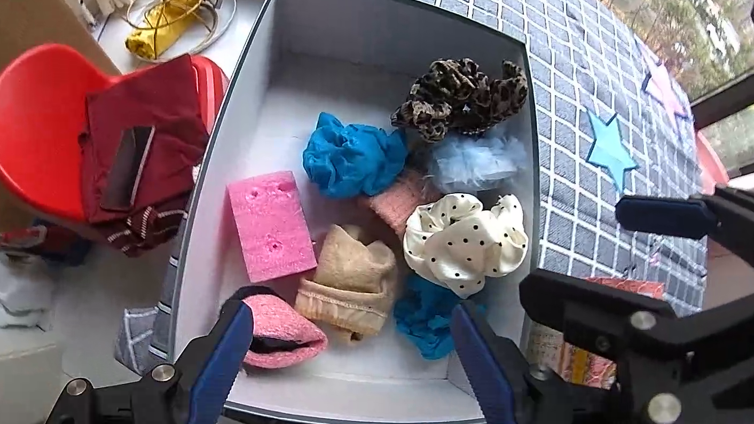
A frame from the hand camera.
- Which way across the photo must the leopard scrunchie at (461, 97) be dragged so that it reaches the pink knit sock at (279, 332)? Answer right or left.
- Left.
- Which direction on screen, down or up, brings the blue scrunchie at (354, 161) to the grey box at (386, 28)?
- Up.
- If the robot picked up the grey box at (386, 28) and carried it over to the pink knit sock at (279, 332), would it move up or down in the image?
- Down.
